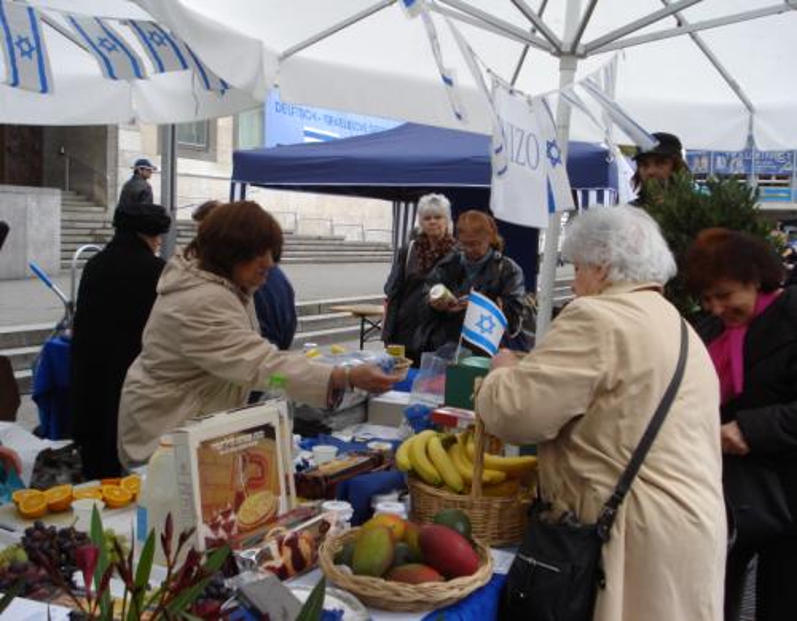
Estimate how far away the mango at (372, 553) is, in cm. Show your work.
Edge pixels: (372, 524), (372, 576)
True size ≈ 11.8 cm
Size in the image = 576 − 524 = 52 px
Focal length ≈ 810 px
Distance = focal length × true size ÷ size in the image = 810 × 11.8 ÷ 52 = 183.8 cm
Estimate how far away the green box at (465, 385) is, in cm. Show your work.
Edge pixels: (469, 356), (470, 409)
True size ≈ 17.9 cm
Size in the image = √((470 − 469)² + (409 − 356)²) = 53 px
Distance = focal length × true size ÷ size in the image = 810 × 17.9 ÷ 53 = 273.6 cm
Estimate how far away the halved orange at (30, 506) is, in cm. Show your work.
Edge pixels: (13, 503), (47, 503)
True size ≈ 9.3 cm
Size in the image = 47 − 13 = 34 px
Distance = focal length × true size ÷ size in the image = 810 × 9.3 ÷ 34 = 221.6 cm
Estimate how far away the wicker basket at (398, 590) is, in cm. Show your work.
Edge pixels: (318, 563), (490, 580)
True size ≈ 37.4 cm
Size in the image = √((490 − 318)² + (580 − 563)²) = 173 px
Distance = focal length × true size ÷ size in the image = 810 × 37.4 ÷ 173 = 175.1 cm
